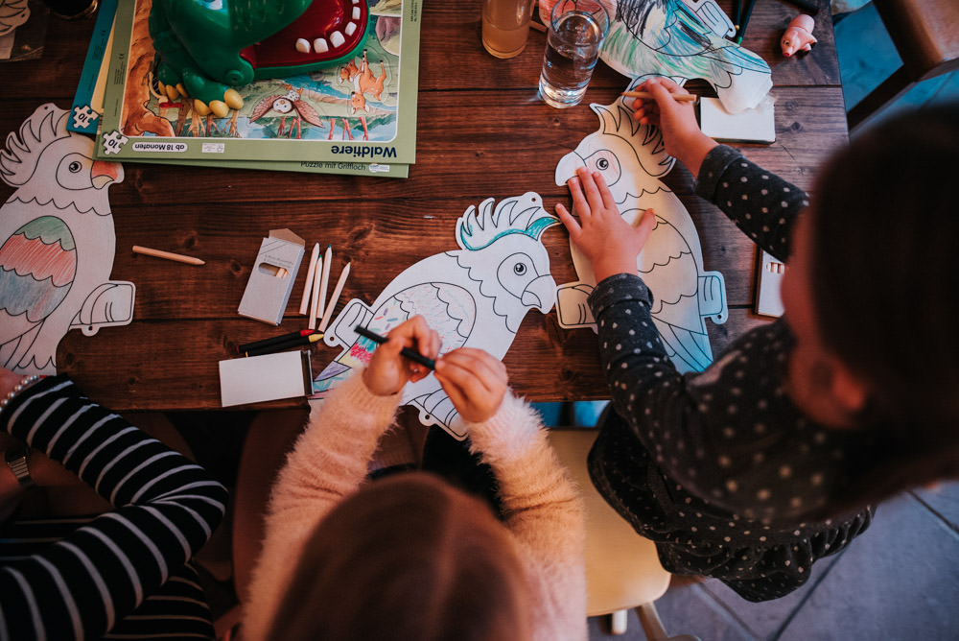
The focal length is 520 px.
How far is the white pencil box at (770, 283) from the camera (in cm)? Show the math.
Edges: (770, 254), (768, 317)
Actual span across the line of sight ≈ 9.8 cm
Span in the image = √((770 − 768)² + (317 − 254)²) = 63 px
Distance from the camera = focal length × actual span ÷ span in the image = 520 × 9.8 ÷ 63 = 80.9 cm
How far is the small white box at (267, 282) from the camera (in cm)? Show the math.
Edges: (290, 230), (257, 320)
Actual span across the line of sight ≈ 14.6 cm
Span in the image = √((290 − 257)² + (320 − 230)²) = 96 px
Distance from the camera = focal length × actual span ÷ span in the image = 520 × 14.6 ÷ 96 = 79.1 cm
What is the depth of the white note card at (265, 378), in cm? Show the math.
Edges: (220, 384), (310, 372)
Actual span across the line of sight ≈ 13.4 cm
Span in the image = √((310 − 220)² + (384 − 372)²) = 91 px
Distance from the camera = focal length × actual span ÷ span in the image = 520 × 13.4 ÷ 91 = 76.6 cm
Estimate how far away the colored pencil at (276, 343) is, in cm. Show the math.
Edges: (240, 353), (323, 333)
Actual span across the line of sight ≈ 12.7 cm
Span in the image = √((323 − 240)² + (353 − 333)²) = 85 px
Distance from the camera = focal length × actual span ÷ span in the image = 520 × 12.7 ÷ 85 = 77.7 cm
